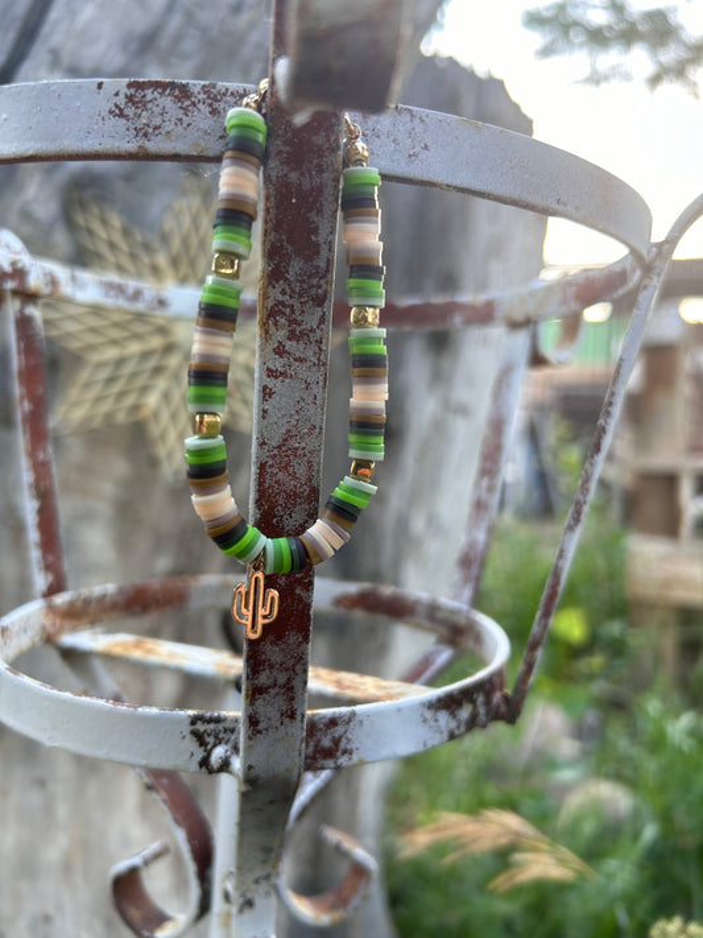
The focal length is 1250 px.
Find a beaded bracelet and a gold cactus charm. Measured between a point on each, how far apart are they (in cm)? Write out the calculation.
Beaded bracelet: pixel (220, 352), depth: about 20.9 cm
Gold cactus charm: pixel (255, 603), depth: about 21.4 cm
Gap in the image plane: about 4.3 cm
Depth gap = 21.4 - 20.9 = 0.5 cm
Total distance = sqrt(gap in the image plane^2 + depth gap^2) = sqrt(4.3^2 + 0.5^2) = 4.3 cm
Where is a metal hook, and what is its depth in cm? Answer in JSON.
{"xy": [338, 893], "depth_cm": 29.4}
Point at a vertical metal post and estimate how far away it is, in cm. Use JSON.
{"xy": [37, 447], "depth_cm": 28.8}
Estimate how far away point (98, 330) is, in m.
0.36
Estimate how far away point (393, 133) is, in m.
0.22
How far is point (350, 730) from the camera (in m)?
0.23
